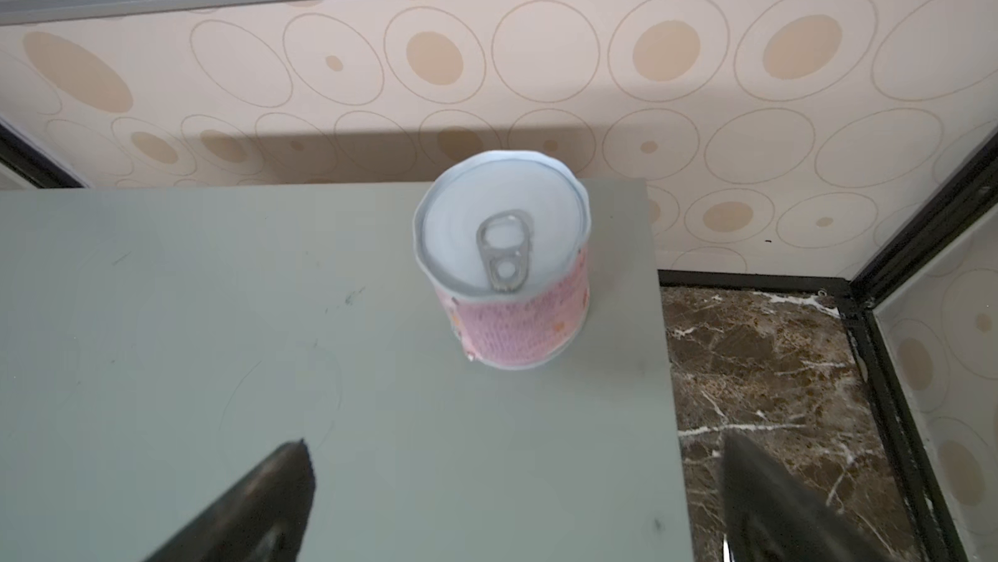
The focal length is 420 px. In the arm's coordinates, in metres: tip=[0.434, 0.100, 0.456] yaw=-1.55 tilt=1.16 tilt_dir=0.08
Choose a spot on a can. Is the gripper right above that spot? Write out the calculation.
Can: at (504, 209)
Going straight down, the gripper lands at: (541, 516)
Offset right in the picture ≈ -0.006 m
Offset up in the picture ≈ 0.095 m
Picture right, in the arm's axes = (cos(yaw), sin(yaw)) = (cos(-1.55), sin(-1.55)) = (0.021, -1.000)
Picture up, in the arm's axes = (-sin(yaw), cos(yaw)) = (1.000, 0.021)
Move = offset right × picture right + offset up × picture up = -0.006 × (0.021, -1.000) + 0.095 × (1.000, 0.021) = (0.095, 0.008) m
Goal = tip + move = (0.434, 0.100) + (0.095, 0.008) = (0.529, 0.108) m
Distance to move = √(0.095² + 0.008²) = 0.095 m
Lined up (within 0.02 m)? 0.095 ≥ 0.02, so no
